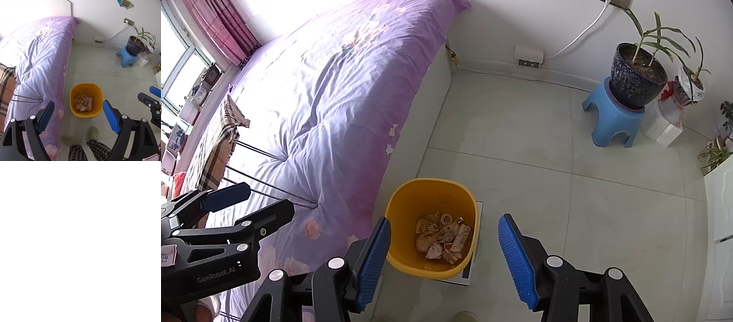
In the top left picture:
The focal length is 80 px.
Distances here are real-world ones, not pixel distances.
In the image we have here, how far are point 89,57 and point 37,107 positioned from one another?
0.936 metres

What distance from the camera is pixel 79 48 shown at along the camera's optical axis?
1118mm

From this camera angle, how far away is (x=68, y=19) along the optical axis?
2.095 feet

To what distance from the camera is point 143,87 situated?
89.8cm

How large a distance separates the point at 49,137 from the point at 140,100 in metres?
0.434

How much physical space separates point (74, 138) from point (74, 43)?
52.05 inches

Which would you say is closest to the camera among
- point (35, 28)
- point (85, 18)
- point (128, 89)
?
point (35, 28)

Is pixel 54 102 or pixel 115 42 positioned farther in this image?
pixel 115 42

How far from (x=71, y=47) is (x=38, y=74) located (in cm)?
83.7

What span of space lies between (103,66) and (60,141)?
3.601 feet

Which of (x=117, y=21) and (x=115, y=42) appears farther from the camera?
(x=115, y=42)

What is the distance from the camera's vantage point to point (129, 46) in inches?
29.91

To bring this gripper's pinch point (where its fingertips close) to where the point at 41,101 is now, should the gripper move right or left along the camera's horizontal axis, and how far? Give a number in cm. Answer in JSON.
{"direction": "left", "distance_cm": 20.3}

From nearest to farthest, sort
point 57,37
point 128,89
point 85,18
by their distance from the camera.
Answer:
1. point 57,37
2. point 85,18
3. point 128,89

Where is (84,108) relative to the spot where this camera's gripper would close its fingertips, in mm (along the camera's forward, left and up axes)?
(480, -42, -199)

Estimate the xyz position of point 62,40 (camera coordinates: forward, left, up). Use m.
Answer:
(0.513, 0.135, 0.311)

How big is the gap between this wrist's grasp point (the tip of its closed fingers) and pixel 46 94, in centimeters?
29.6

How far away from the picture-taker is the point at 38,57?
0.449 m

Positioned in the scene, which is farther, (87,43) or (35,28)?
(87,43)

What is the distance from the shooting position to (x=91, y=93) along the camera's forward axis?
2.091 feet

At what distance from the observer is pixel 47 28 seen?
593 millimetres

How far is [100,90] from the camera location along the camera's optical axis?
49.3 centimetres

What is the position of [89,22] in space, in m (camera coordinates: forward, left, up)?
(0.773, -0.118, 0.752)

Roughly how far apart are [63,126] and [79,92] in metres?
0.436

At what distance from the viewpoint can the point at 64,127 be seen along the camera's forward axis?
2.291ft

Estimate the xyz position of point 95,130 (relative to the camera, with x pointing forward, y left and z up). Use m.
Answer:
(0.658, -0.165, -0.516)

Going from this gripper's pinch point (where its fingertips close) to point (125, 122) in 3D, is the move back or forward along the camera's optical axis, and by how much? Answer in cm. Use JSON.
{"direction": "back", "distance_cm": 6.6}
